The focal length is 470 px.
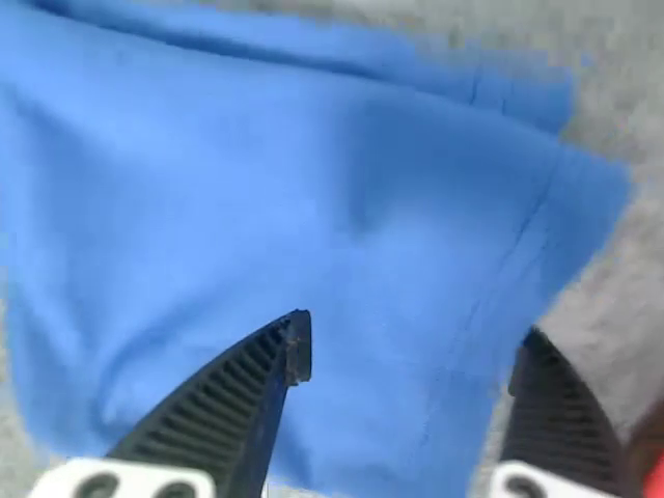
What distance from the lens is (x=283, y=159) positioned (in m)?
0.141

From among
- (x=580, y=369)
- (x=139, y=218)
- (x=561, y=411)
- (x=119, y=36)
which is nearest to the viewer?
(x=561, y=411)

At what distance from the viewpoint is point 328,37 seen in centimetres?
13.5

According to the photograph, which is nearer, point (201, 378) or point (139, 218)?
point (201, 378)

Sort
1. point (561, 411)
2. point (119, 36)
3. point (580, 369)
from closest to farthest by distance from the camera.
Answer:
point (561, 411) < point (119, 36) < point (580, 369)

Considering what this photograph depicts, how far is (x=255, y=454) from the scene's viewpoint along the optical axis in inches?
3.63

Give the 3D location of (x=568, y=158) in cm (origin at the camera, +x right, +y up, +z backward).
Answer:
(6.8, 2.7, -14.1)

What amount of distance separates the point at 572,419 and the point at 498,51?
0.101 meters

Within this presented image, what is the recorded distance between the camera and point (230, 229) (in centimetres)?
15.2

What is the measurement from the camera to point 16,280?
164 mm

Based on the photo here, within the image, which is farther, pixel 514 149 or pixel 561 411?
pixel 514 149

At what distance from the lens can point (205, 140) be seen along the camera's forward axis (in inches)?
5.52

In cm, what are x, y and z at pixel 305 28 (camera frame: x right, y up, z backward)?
(-1.0, 6.3, -13.5)

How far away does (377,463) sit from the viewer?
19.3cm

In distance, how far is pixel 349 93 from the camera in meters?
0.132

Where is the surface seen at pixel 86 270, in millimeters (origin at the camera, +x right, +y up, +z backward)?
(-88, -7, -161)

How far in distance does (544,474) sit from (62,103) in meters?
0.151

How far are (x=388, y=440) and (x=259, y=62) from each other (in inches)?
5.76

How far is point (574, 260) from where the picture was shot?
155 millimetres

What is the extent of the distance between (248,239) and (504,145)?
0.084m

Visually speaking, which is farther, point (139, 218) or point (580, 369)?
point (580, 369)

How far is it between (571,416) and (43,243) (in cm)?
16.2

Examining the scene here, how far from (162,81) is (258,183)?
39mm
